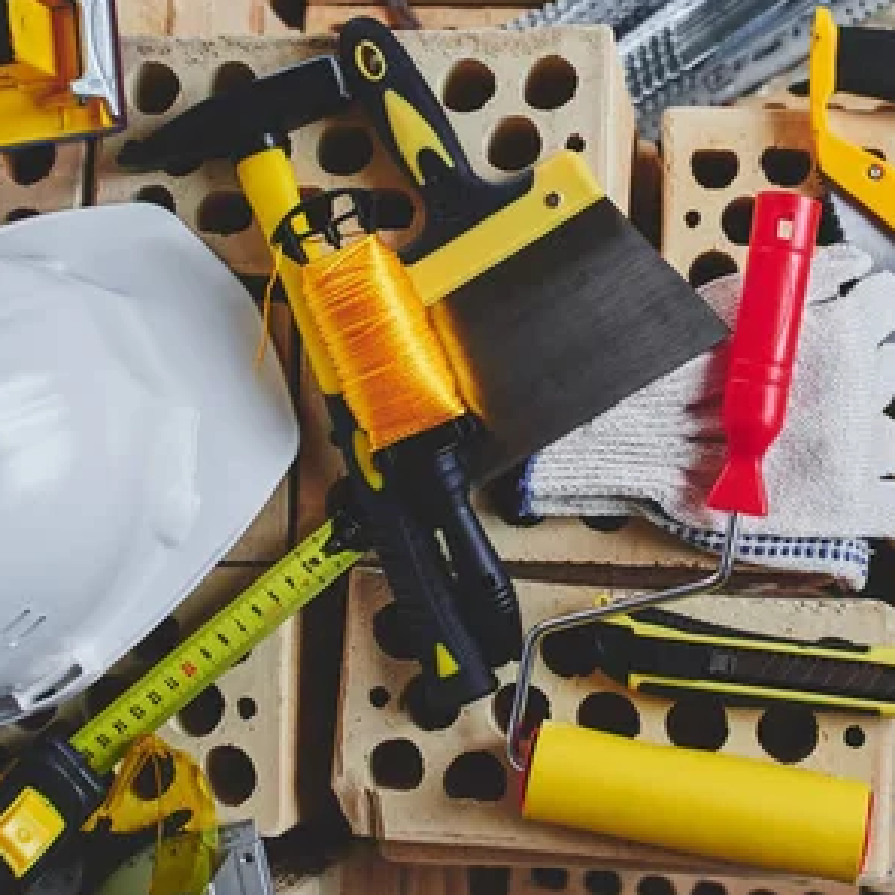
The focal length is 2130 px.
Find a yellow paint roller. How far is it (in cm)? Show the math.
Pixel: (684, 775)
Opposite edges: (678, 847), (781, 192)
Apparent size = sqrt((781 - 678)^2 + (847 - 192)^2) = 663 px
Physical size: about 27.2 cm
Depth = focal length * physical size / apparent size = 2130 * 27.2 / 663 = 87.4 cm
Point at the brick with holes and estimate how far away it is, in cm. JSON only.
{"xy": [465, 750], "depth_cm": 91.5}
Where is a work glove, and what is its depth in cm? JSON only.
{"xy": [799, 465], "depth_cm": 90.1}
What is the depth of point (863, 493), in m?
0.90
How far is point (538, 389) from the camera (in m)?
0.88
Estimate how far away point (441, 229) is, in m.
0.90
